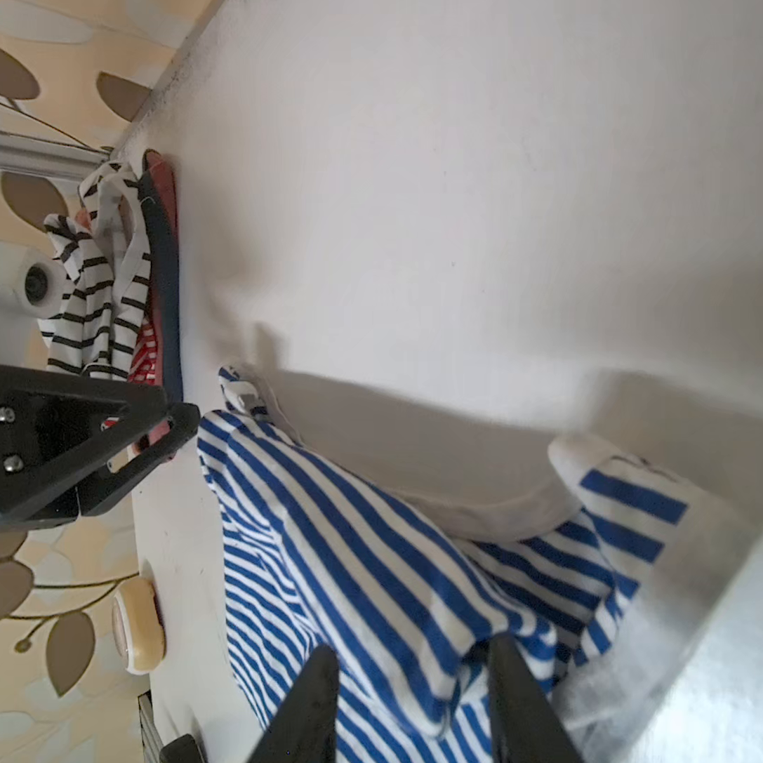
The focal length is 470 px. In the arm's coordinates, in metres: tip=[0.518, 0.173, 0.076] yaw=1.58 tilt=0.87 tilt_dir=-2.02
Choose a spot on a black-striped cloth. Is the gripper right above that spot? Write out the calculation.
Black-striped cloth: at (89, 335)
Where the gripper would land: (495, 618)
Error right in the picture ≈ -0.373 m
Error up in the picture ≈ 0.068 m
Picture right, in the arm's axes = (cos(yaw), sin(yaw)) = (cos(1.58), sin(1.58)) = (-0.009, 1.000)
Picture up, in the arm's axes = (-sin(yaw), cos(yaw)) = (-1.000, -0.009)
Move = error right × picture right + error up × picture up = -0.373 × (-0.009, 1.000) + 0.068 × (-1.000, -0.009) = (-0.065, -0.374) m
New position = tip + move = (0.518, 0.173) + (-0.065, -0.374) = (0.453, -0.201) m
Length of the move = √((-0.065)² + (-0.374)²) = 0.380 m
Lined up (within 0.02 m)? 0.380 ≥ 0.02, so no
